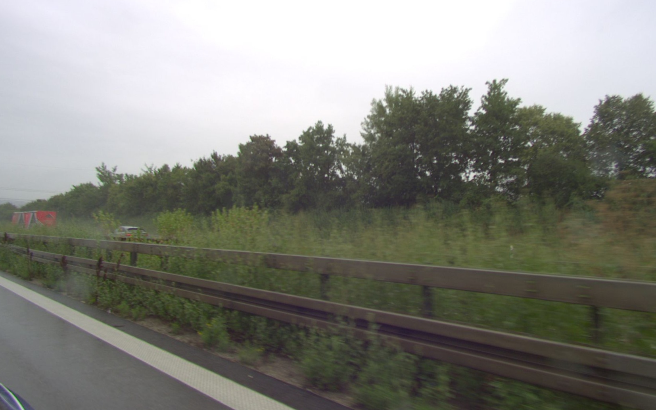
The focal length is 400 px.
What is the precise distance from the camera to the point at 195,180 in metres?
56.4

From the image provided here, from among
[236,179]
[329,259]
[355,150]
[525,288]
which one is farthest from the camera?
[236,179]

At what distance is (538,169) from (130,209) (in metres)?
65.5

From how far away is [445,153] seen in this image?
31.0 meters

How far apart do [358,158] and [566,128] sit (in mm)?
16967

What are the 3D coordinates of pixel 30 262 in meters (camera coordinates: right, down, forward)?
(-8.02, 1.52, 10.85)

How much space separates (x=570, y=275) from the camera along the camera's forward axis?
301 cm

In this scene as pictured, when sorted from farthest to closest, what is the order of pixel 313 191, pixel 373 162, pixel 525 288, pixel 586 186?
1. pixel 313 191
2. pixel 373 162
3. pixel 586 186
4. pixel 525 288

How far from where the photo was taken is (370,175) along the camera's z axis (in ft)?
131

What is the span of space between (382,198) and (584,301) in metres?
35.0

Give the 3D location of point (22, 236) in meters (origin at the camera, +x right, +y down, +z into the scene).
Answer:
(-11.62, 1.15, 15.32)

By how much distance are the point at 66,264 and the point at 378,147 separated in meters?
34.6

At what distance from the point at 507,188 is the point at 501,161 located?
2.80m

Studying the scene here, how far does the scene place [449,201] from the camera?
105 feet

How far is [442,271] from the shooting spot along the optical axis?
359 centimetres

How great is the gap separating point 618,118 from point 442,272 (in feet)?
98.4

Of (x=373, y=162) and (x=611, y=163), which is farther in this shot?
(x=373, y=162)

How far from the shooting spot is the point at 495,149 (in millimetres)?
29239

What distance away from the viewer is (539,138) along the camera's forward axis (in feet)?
96.7

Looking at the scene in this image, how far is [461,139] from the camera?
101ft

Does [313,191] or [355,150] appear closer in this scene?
[355,150]

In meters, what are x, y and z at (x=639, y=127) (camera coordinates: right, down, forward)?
(21.98, -5.32, 27.56)

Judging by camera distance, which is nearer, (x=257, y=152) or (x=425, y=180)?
(x=425, y=180)
